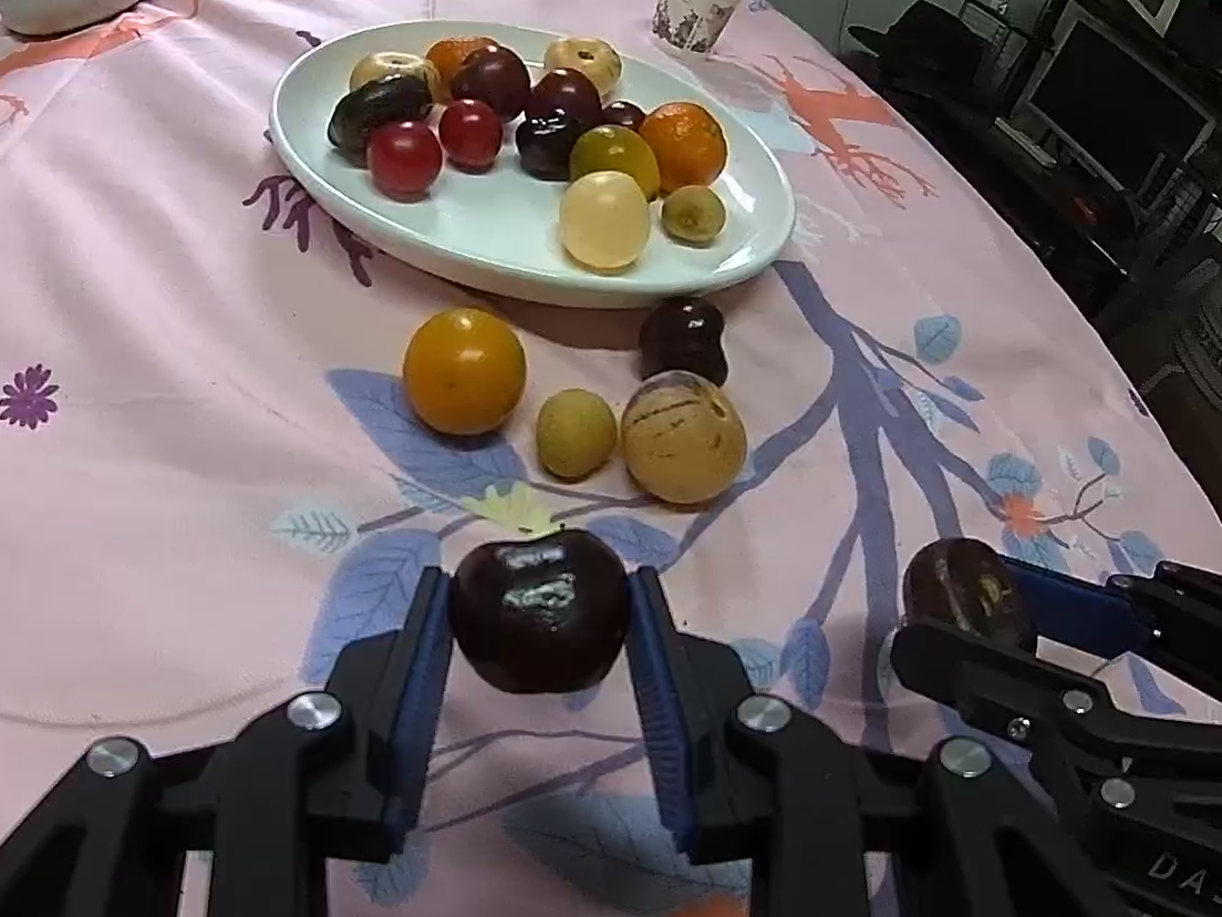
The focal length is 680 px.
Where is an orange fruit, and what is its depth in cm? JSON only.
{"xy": [465, 370], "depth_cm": 19.9}
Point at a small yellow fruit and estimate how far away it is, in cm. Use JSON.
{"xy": [576, 431], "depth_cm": 20.5}
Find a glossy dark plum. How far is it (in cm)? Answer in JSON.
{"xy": [539, 628], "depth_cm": 11.1}
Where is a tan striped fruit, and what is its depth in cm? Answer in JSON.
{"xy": [683, 440], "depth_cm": 19.5}
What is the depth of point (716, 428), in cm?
19.7
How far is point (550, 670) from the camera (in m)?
0.112
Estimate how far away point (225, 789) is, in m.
0.062
